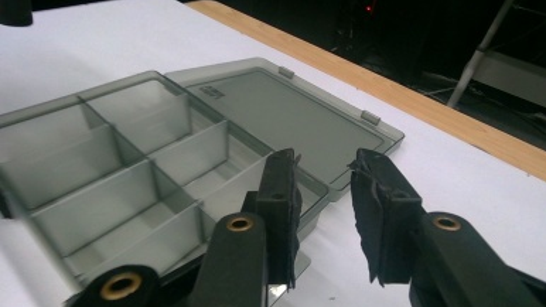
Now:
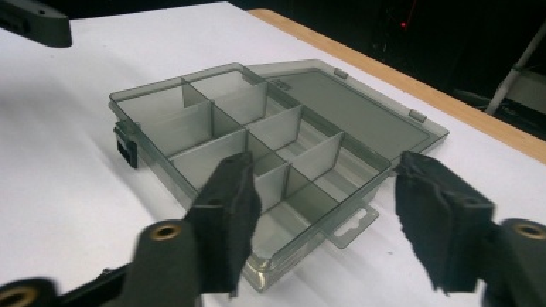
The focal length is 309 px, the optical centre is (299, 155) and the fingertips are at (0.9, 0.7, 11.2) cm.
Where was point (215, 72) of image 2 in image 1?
[125, 84]
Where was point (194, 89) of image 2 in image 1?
[92, 110]
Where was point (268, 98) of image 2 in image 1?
[192, 111]
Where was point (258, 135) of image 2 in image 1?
[164, 166]
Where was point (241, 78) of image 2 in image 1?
[161, 88]
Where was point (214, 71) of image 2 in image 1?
[123, 83]
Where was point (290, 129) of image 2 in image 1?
[216, 149]
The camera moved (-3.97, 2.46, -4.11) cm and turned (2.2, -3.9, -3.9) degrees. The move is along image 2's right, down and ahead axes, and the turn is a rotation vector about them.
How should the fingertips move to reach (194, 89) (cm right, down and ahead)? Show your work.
Same point in image 1: (92, 110)
Lens distortion: small
Without the rotation = (92, 110) rotated by (-2.2, 3.9, 3.9) degrees = (125, 111)
Disparity in x = 125 - 194 = -69 px
Pixels from centre = 125 - 299 = -174 px
Depth = (focal length * move right - pixels from centre * move ahead) / disparity = (309 * (-3.97) - (-174) * (-4.11)) / (-69) = (-1226.73 - 715.14) / (-69) = -1941.87 / (-69) = 28.1 cm
Right of the camera = (x - centre x) * depth / focal length = (194 - 299) * 28.1 / 309 = -9.5 cm
Down from the camera = (y - centre y) * depth / focal length = (89 - 155) * 28.1 / 309 = -6.0 cm
Offset = (right, down, depth) - fingertips = (-9.5, -6.0, 28.1) - (0.9, 0.7, 11.2) = (-10.4, -6.7, 16.9) cm
Would closing now pinch that exact spot? no
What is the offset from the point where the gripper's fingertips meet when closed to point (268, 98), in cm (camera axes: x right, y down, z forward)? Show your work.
Same point in image 1: (192, 111)
Lens distortion: small
Without the rotation = (192, 111) rotated by (-2.2, 3.9, 3.9) degrees = (218, 118)
Disparity in x = 218 - 268 = -50 px
Pixels from centre = 218 - 299 = -81 px
Depth = (focal length * move right - pixels from centre * move ahead) / disparity = (309 * (-3.97) - (-81) * (-4.11)) / (-50) = (-1226.73 - 332.91) / (-50) = -1559.64 / (-50) = 31.2 cm
Right of the camera = (x - centre x) * depth / focal length = (268 - 299) * 31.2 / 309 = -3.1 cm
Down from the camera = (y - centre y) * depth / focal length = (98 - 155) * 31.2 / 309 = -5.8 cm
Offset = (right, down, depth) - fingertips = (-3.1, -5.8, 31.2) - (0.9, 0.7, 11.2) = (-4.0, -6.5, 20.0) cm
Would closing now pinch that exact spot? no
